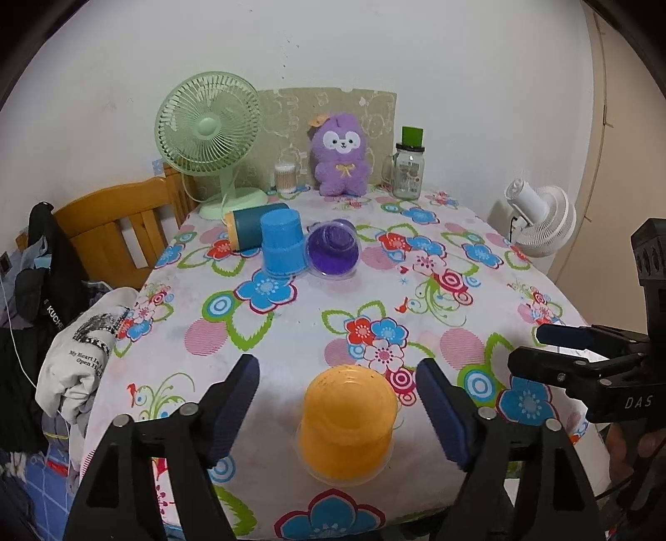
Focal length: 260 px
Would you mind estimating how wide the blue cup @ (283, 246) is, in inches? Answer in a sentence.
Answer:
For the blue cup @ (283, 246), the width is 2.2 inches.
Measure the blue cup @ (283, 246) for me, longest side. In inches, please. Answer in a sentence.
Answer:
Based on the photo, the length of the blue cup @ (283, 246) is estimated at 3.7 inches.
closer to camera: the green fan @ (207, 125) or the orange cup @ (350, 404)? Answer in a sentence.
Answer:
Looking at the green fan @ (207, 125) and the orange cup @ (350, 404), what sits nearer the lens is the orange cup.
Where along the depth axis is the blue cup @ (283, 246), counting from the camera, in inches? Answer in a sentence.
Answer:
The distance between the lens and the blue cup @ (283, 246) is 12.8 inches.
